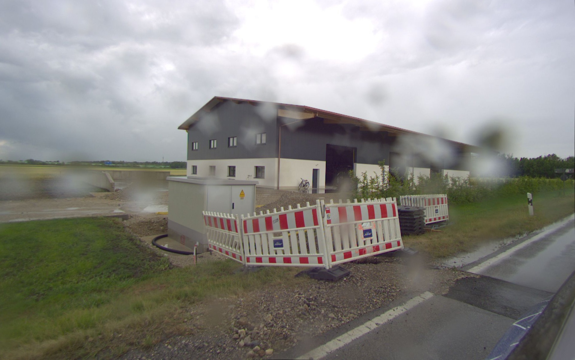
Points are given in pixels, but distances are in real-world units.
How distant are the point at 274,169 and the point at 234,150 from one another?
7.96 meters

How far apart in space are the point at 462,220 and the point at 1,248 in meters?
15.2

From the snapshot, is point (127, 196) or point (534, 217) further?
point (127, 196)

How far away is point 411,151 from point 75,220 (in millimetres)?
46567

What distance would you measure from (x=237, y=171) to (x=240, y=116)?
6.13 metres

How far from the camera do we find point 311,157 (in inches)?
1287

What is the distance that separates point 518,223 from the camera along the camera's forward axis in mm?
9202

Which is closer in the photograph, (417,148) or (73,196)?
(73,196)

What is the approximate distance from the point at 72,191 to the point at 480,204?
26.2m

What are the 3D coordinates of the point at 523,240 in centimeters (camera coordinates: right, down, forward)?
(579, 147, 717)

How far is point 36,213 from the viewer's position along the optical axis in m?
12.5

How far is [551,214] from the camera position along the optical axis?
37.1 feet

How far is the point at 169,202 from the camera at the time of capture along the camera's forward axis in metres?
11.3

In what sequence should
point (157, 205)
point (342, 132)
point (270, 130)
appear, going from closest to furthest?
point (157, 205) < point (270, 130) < point (342, 132)

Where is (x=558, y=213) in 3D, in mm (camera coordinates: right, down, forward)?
(11039, 1423, 11919)

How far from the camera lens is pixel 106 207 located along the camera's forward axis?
14.9 meters

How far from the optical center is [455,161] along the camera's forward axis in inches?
2326

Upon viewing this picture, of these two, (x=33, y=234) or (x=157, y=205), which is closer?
(x=33, y=234)

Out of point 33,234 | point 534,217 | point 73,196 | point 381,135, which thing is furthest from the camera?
point 381,135

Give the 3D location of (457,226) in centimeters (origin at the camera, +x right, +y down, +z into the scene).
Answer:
(637, 174, 1087)

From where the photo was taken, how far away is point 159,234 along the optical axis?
11.8 meters

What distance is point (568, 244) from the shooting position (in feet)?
21.6

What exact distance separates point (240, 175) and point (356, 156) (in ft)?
49.8
